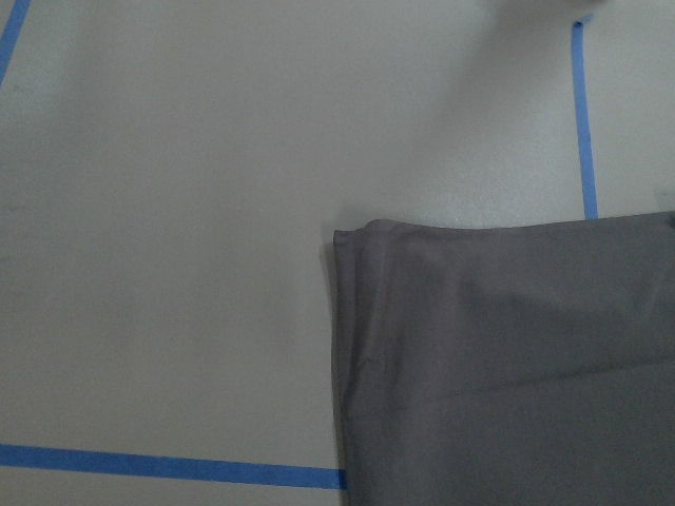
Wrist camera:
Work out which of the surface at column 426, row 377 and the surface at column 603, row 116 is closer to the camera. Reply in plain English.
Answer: The surface at column 426, row 377.
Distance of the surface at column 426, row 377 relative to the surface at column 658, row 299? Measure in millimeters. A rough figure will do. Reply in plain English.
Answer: Somewhere around 175 mm.
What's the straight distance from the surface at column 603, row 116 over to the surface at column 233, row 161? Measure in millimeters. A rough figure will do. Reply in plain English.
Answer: Approximately 277 mm.
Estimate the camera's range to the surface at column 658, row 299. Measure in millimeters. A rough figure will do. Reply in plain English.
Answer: Around 330 mm.
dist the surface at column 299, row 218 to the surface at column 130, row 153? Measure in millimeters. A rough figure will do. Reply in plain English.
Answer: Straight line: 111 mm.
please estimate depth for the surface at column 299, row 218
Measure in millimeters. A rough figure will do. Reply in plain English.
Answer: Close to 308 mm.
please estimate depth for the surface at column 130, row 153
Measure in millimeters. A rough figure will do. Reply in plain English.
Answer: The camera is 303 mm from the surface at column 130, row 153.
